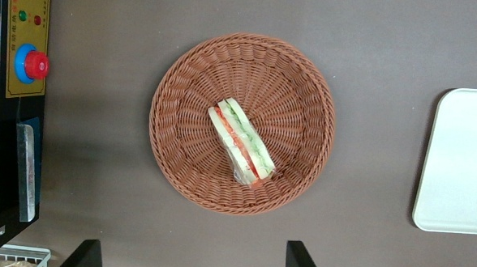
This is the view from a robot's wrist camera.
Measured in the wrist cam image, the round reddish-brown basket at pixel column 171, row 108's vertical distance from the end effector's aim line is 53 millimeters up.
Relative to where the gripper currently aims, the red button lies 262 millimeters to the left and 118 millimeters up.
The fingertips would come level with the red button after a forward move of 312 millimeters.
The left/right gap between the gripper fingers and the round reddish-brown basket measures 66 millimeters to the left.
